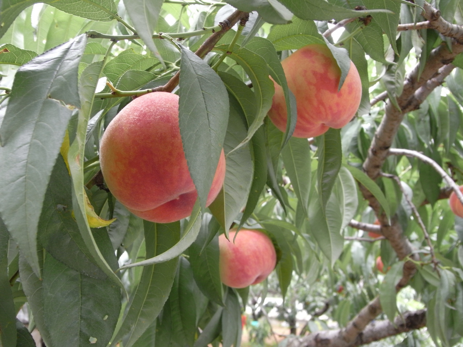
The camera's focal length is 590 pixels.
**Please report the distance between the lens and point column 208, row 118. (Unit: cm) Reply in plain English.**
The depth is 33.4 cm.

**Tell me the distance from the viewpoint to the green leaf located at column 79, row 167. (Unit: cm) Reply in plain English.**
29.8 cm.

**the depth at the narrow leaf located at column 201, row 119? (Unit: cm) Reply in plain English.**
Approximately 32.9 cm.

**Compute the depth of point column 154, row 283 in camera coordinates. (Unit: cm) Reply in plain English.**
The depth is 40.9 cm.

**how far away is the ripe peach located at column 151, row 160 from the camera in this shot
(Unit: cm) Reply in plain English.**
The ripe peach located at column 151, row 160 sits about 35.0 cm away.

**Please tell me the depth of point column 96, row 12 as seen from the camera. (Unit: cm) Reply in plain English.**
That's 37.5 cm.

